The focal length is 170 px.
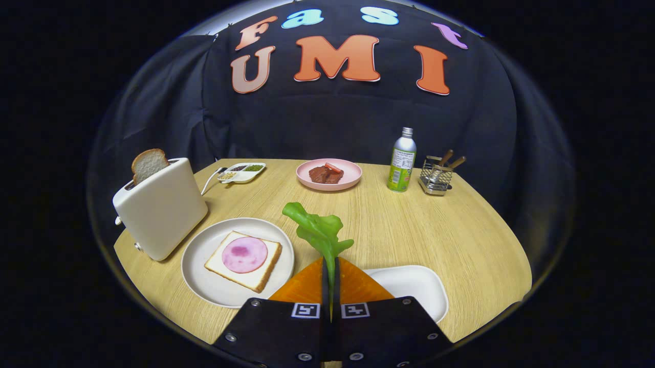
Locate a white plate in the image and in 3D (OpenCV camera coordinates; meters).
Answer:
[204,255], at (-0.228, 0.134, 0.214)

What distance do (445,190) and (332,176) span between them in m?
0.365

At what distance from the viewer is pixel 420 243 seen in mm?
280

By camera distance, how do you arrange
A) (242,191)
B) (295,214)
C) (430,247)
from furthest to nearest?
(242,191)
(430,247)
(295,214)

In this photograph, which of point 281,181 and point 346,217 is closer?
point 346,217

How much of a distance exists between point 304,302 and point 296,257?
19.4cm

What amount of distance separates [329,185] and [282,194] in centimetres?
13.3

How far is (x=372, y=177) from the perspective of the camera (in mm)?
574

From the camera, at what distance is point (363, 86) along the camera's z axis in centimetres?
56.6

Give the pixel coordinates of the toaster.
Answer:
(161,212)

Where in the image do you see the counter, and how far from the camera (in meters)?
[435,235], 0.296 meters

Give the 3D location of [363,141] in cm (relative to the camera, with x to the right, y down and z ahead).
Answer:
(14.1, -25.7, 71.9)

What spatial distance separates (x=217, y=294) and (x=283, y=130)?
81.6 cm

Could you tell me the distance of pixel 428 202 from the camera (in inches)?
16.49

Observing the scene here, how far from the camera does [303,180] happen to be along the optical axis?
474mm

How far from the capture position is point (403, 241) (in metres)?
0.289

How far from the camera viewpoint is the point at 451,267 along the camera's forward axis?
0.208 metres

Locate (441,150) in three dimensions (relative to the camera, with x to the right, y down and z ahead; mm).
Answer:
(513, -221, 644)

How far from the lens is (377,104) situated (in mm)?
603
